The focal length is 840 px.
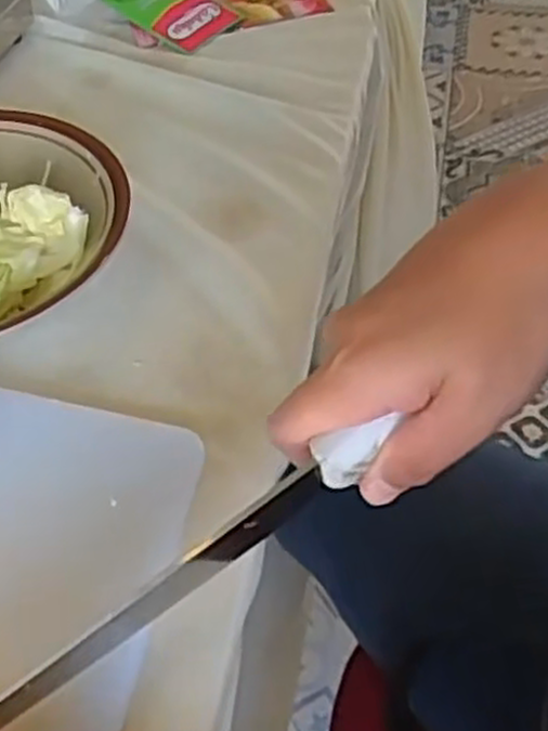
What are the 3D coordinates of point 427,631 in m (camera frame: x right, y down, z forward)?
(0.082, 0.147, 0.525)

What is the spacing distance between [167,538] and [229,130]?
287 mm

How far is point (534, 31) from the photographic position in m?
2.024

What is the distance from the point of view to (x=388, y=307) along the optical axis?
30.0 centimetres

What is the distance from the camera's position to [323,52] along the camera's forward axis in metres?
0.589

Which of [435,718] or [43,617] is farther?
[435,718]

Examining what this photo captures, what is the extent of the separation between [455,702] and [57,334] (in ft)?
0.964

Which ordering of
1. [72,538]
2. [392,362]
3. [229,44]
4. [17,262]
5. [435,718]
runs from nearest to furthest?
[392,362], [72,538], [17,262], [435,718], [229,44]

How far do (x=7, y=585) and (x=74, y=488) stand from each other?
0.046 m

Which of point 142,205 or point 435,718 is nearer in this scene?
point 142,205

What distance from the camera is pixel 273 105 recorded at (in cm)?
53.8

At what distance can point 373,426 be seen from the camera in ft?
1.002

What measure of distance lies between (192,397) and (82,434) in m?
0.053

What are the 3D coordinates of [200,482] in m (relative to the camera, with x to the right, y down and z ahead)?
(-0.031, 0.047, 0.355)

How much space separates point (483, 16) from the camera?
204.5 centimetres

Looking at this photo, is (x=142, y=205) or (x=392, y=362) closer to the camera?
(x=392, y=362)

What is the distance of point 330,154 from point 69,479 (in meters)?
0.267

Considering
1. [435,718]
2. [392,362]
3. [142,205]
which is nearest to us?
[392,362]

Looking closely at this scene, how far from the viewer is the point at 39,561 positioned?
0.327 meters

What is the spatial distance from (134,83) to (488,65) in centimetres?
156.2

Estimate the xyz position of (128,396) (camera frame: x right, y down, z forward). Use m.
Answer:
(-0.067, 0.014, 0.385)

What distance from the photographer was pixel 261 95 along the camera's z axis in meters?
0.548

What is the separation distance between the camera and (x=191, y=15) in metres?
0.603
